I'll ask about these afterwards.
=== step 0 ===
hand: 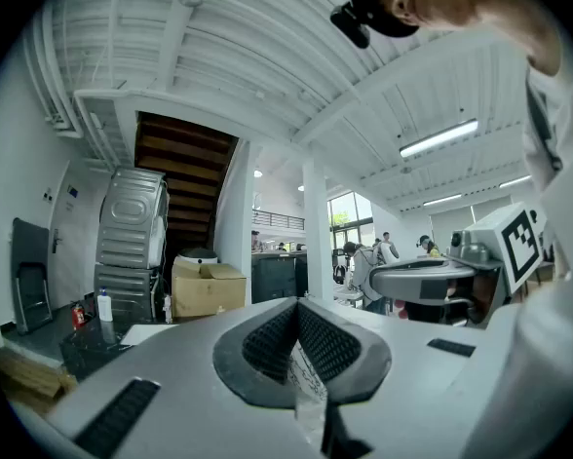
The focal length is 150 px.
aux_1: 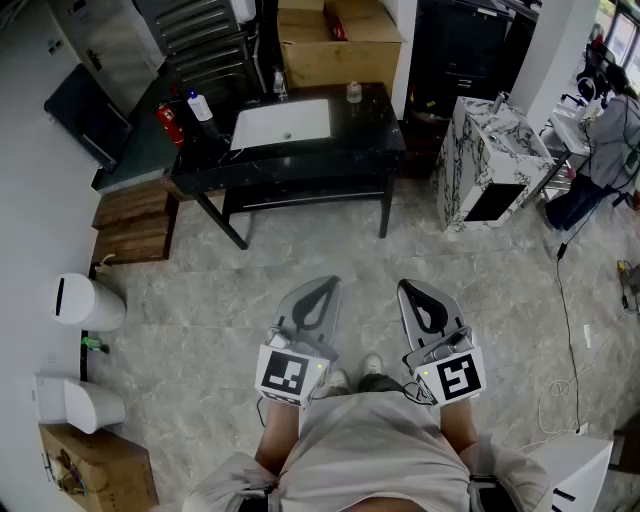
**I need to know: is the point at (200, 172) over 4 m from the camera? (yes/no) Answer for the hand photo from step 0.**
no

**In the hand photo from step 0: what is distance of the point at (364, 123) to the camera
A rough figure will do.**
about 1.5 m

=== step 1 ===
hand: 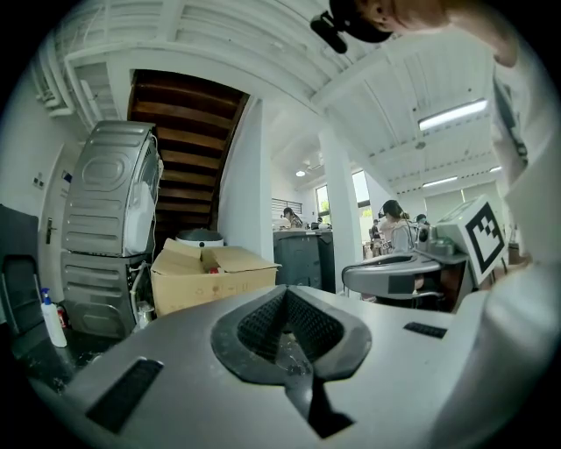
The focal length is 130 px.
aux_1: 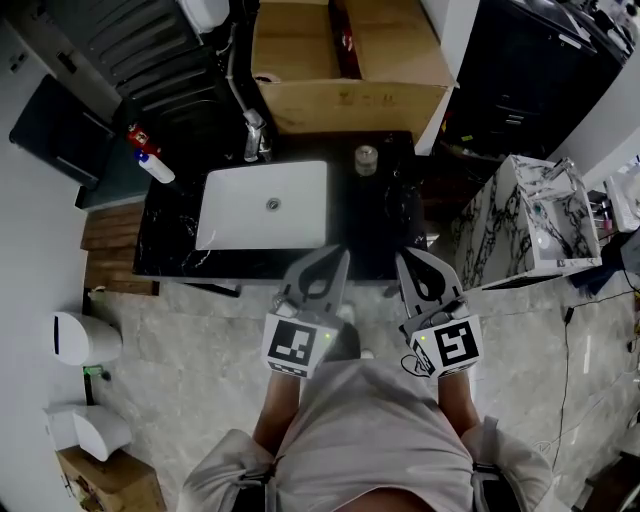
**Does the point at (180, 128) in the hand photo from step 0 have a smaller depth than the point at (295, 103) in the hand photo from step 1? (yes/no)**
no

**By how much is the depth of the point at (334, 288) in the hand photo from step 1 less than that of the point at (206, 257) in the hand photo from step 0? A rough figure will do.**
0.3 m

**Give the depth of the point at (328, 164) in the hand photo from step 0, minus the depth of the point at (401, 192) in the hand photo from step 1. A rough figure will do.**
-2.1 m

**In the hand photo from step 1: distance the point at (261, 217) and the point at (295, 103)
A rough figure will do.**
about 1.3 m

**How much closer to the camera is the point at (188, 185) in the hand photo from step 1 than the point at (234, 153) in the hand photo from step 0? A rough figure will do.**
0.5 m

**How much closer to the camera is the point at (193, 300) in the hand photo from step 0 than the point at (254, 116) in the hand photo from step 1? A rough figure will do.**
0.3 m

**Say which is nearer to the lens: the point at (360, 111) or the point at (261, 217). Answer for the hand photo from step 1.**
the point at (261, 217)

